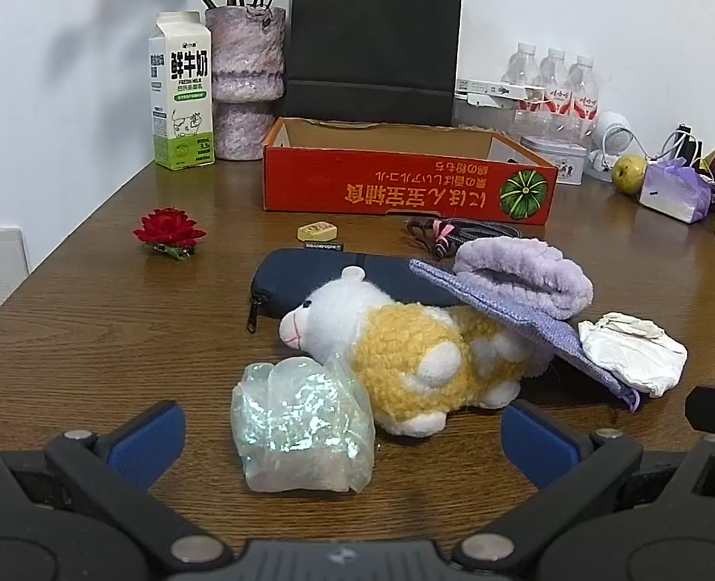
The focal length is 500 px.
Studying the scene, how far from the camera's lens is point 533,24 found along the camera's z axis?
75.7cm

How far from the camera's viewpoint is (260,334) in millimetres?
312

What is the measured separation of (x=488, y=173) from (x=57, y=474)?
0.50 m

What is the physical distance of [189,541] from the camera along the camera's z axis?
0.06 metres

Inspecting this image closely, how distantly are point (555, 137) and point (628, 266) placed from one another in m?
0.42

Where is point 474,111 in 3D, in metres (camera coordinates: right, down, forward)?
(0.184, -0.279, 0.728)

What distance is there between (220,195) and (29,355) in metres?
0.34

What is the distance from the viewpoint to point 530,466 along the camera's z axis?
0.12 metres

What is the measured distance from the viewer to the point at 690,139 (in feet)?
2.83

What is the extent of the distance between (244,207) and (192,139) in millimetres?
219

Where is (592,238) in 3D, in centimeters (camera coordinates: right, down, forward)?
(27.1, -5.8, 52.5)

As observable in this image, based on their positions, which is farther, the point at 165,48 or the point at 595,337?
the point at 165,48

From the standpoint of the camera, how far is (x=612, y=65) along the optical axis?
2.610ft

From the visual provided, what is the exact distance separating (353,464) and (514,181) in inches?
16.22

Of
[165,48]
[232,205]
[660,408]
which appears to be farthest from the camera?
[165,48]

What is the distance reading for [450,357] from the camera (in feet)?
0.69

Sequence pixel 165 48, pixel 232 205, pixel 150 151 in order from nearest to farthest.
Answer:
pixel 232 205 → pixel 165 48 → pixel 150 151

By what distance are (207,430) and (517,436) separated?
0.523 ft

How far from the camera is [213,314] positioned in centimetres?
32.9

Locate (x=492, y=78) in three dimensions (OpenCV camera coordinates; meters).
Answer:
(0.242, -0.374, 0.803)

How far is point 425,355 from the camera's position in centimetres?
21.0

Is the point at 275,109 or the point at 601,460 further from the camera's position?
the point at 275,109

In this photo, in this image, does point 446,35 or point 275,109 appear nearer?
point 446,35
